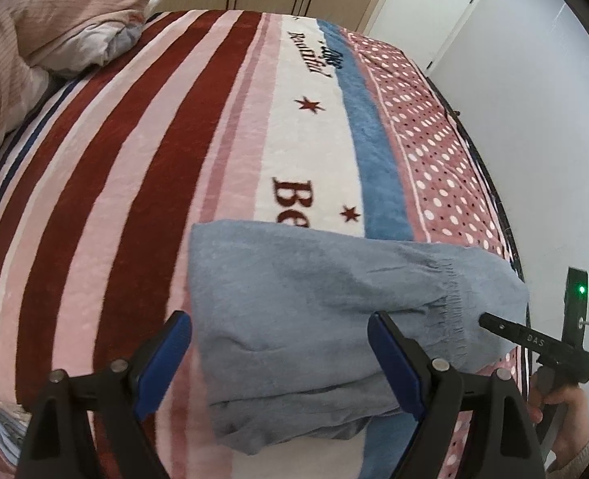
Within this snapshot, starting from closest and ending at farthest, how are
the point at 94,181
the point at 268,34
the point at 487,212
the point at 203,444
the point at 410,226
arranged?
the point at 203,444 < the point at 94,181 < the point at 410,226 < the point at 487,212 < the point at 268,34

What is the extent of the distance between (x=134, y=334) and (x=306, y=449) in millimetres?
206

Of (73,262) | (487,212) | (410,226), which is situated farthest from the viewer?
(487,212)

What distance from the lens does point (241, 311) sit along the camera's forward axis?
0.654 feet

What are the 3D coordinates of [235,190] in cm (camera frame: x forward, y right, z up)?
(28.9, -6.9, 5.9)

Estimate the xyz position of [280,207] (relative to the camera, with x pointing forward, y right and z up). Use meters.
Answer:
(0.293, -0.017, 0.038)

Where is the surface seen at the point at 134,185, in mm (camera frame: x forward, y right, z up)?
(260, -198, 68)

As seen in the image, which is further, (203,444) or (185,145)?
(185,145)

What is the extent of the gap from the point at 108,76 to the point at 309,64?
463mm

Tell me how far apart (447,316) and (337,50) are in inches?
27.78

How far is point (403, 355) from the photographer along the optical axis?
7.8 cm

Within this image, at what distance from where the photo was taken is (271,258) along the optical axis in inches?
9.32

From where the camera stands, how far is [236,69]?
1.334 feet

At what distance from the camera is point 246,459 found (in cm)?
16.7

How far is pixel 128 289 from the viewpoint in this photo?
209 mm

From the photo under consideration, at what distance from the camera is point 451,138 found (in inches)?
20.00

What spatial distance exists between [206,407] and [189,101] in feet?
1.405

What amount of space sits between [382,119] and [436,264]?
0.315m

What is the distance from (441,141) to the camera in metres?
0.478

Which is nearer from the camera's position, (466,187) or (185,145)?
(185,145)

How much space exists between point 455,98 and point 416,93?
1828 millimetres

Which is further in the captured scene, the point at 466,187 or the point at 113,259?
the point at 466,187

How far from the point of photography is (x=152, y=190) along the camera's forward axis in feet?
0.859
